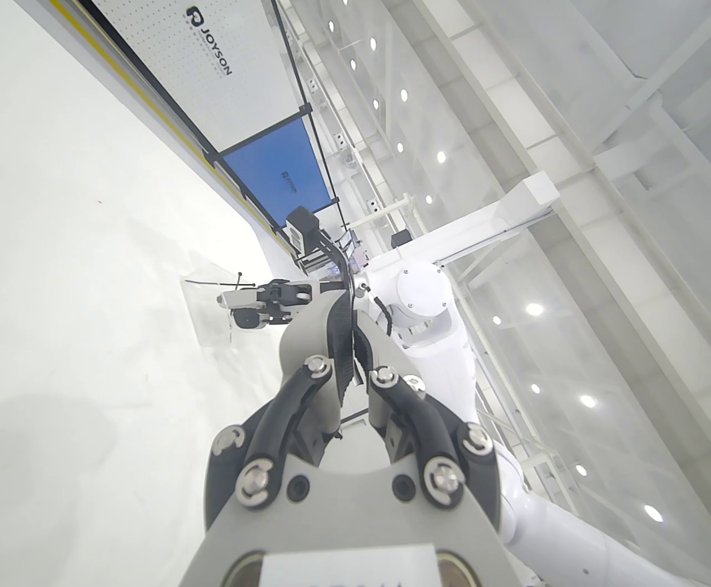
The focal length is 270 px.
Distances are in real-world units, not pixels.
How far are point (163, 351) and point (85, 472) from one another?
0.12 m

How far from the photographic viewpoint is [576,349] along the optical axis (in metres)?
2.94

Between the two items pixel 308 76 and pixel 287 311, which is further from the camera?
pixel 308 76

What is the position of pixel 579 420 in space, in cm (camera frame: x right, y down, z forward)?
(297.8, 144.3, 320.3)

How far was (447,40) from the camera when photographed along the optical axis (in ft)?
8.87

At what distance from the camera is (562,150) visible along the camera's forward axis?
7.648 ft

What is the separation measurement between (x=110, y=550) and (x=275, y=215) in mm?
3288

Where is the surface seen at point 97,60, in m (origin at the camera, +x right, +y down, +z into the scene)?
(-1.345, -1.323, 1.240)

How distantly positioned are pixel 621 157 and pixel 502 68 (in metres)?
1.52

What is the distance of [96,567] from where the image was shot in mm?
122

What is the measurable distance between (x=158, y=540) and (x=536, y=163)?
10.821 ft

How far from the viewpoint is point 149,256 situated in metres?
0.28

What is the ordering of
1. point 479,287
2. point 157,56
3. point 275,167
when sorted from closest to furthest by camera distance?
point 157,56 → point 275,167 → point 479,287

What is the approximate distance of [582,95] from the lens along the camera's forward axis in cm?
205.1

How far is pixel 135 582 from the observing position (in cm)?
13.5

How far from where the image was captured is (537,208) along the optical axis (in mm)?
2274

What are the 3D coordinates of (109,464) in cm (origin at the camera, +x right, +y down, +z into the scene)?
(-15.5, 10.0, 15.6)

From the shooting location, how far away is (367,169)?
5023 mm

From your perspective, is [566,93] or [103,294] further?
[566,93]

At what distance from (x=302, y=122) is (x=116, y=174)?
7.763 ft

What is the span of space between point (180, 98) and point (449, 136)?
3.14 metres

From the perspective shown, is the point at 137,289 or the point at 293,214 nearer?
the point at 137,289

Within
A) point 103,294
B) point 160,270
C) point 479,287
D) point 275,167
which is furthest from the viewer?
point 479,287
